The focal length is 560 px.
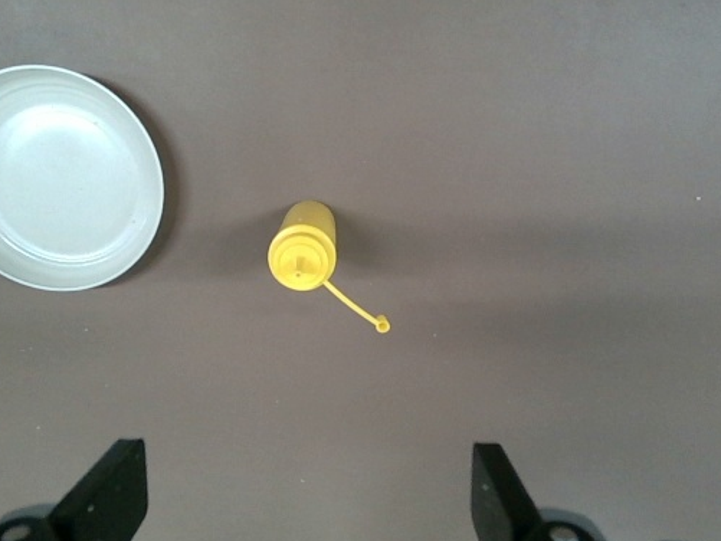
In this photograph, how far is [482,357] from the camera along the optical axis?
0.567 metres

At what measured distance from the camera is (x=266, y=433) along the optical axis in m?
0.582

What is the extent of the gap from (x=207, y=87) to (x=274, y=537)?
0.477 meters

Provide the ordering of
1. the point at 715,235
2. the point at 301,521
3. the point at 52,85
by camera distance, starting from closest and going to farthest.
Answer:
1. the point at 52,85
2. the point at 715,235
3. the point at 301,521

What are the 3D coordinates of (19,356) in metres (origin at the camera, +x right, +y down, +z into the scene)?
(-0.340, 0.085, 0.547)

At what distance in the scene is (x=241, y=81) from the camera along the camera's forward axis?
486mm

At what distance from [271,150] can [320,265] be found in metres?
0.169

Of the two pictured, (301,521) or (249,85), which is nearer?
(249,85)

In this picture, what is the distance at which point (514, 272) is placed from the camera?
1.783 ft

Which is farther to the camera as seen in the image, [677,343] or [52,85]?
[677,343]

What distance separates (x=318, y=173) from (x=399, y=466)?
0.321 metres

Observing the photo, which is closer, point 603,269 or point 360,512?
point 603,269

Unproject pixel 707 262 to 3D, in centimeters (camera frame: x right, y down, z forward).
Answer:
(34.2, -0.8, 55.1)

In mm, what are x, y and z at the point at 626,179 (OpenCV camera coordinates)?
(251, -86, 524)

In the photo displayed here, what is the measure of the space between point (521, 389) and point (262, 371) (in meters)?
0.266

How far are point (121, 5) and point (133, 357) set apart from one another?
32.8 cm

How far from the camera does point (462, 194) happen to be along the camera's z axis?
0.520 m

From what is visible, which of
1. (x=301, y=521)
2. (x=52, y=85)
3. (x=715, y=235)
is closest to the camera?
(x=52, y=85)

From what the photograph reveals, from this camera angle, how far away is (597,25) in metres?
0.486

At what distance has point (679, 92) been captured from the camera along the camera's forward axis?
505 mm

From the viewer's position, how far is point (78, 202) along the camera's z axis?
19.74 inches

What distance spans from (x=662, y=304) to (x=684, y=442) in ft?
0.537

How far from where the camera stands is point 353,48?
48.2 cm
